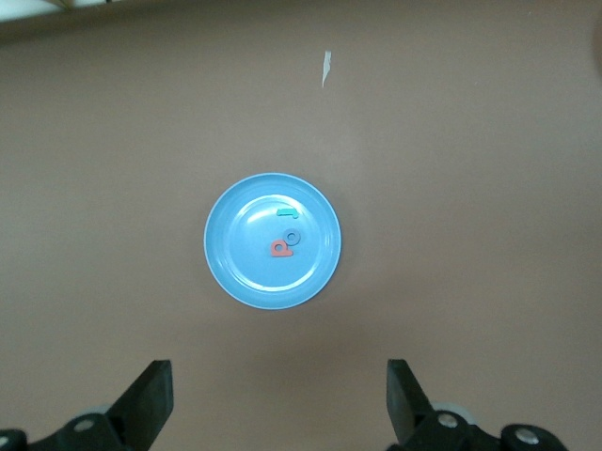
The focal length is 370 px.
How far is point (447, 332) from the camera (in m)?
0.551
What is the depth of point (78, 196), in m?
0.542
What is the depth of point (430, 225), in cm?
55.1
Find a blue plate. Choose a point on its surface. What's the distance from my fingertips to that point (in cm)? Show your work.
Where the fingertips would meet: pixel (281, 367), depth ≈ 16.4 cm
Blue plate: pixel (273, 230), depth ≈ 54.1 cm
Ahead = object depth - fingertip depth = 54.1 - 16.4 = 37.7 cm
Right of the fingertips ≈ -3.5 cm
Down from the fingertips ≈ -6.1 cm
Distance = √(ahead² + right² + down²) = √(37.7² + (-3.5)² + (-6.1)²) = 38.4 cm
